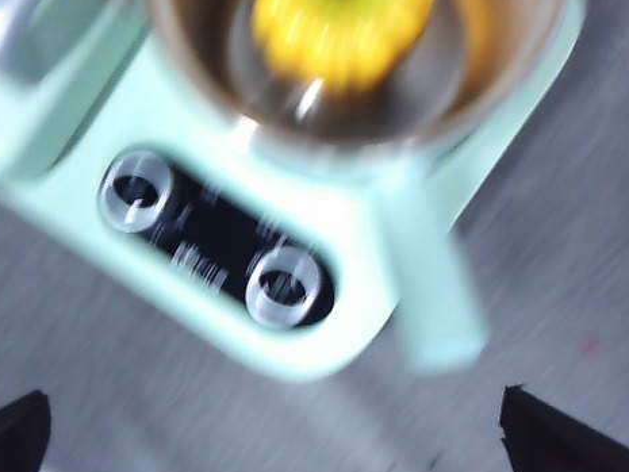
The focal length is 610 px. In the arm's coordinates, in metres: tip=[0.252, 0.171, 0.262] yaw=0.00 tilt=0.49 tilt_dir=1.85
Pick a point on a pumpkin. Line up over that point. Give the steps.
Pumpkin: pixel (344, 4)
Going straight down, the gripper lands at: (326, 359)
Error right in the image ~ 0.010 m
Error up in the image ~ 0.149 m
Image right, in the arm's axes = (cos(yaw), sin(yaw)) = (cos(0.00), sin(0.00)) = (1.000, 0.000)
Image up, in the arm's axes = (-sin(yaw), cos(yaw)) = (0.000, 1.000)
Move = error right * image right + error up * image up = 0.010 * (1.000, 0.000) + 0.149 * (0.000, 1.000) = (0.010, 0.149) m
Goal = tip + move = (0.252, 0.171) + (0.010, 0.149) = (0.262, 0.320) m
Distance to move = sqrt(0.010**2 + 0.149**2) = 0.149 m
Lined up before the move (within 0.02 m)? 0.149 >= 0.02, so no
